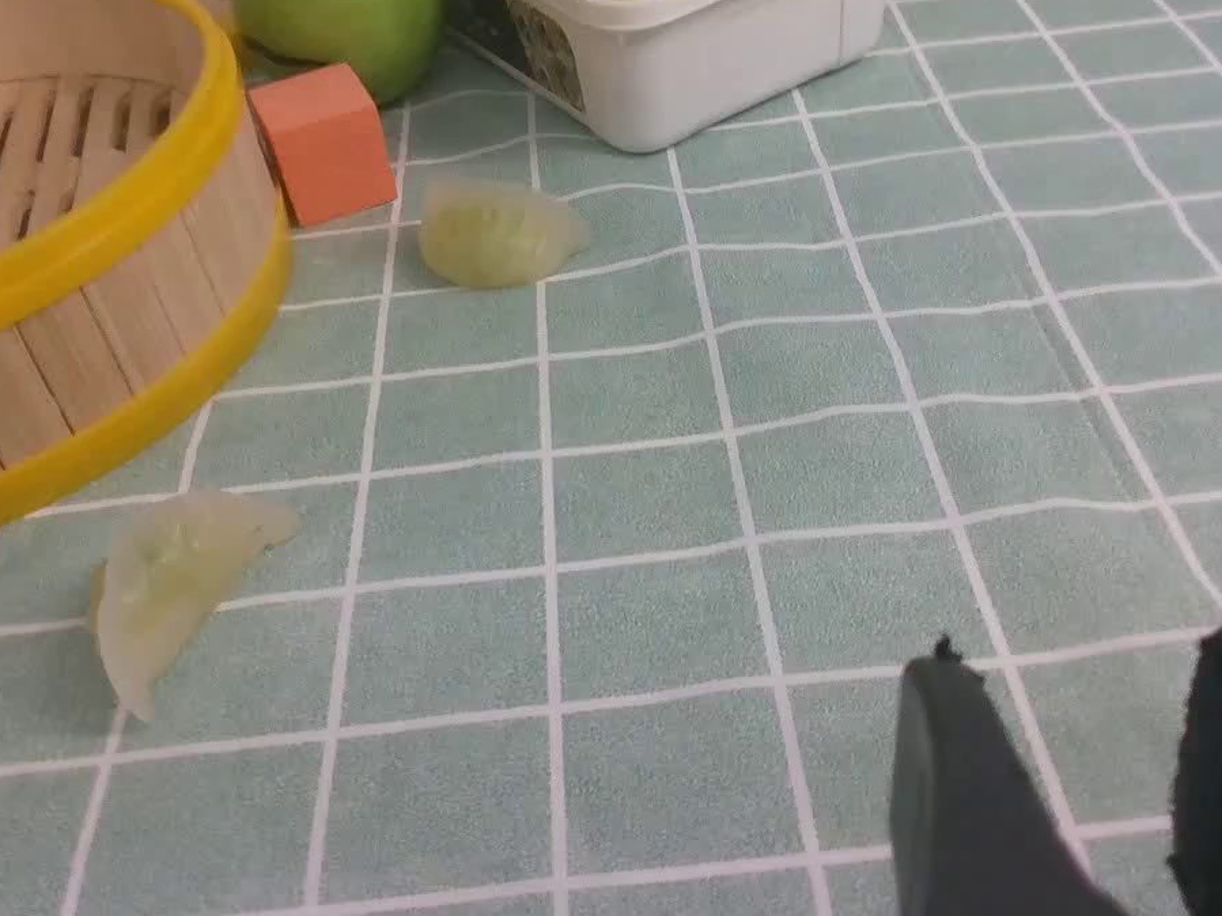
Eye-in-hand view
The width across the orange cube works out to 36 mm.
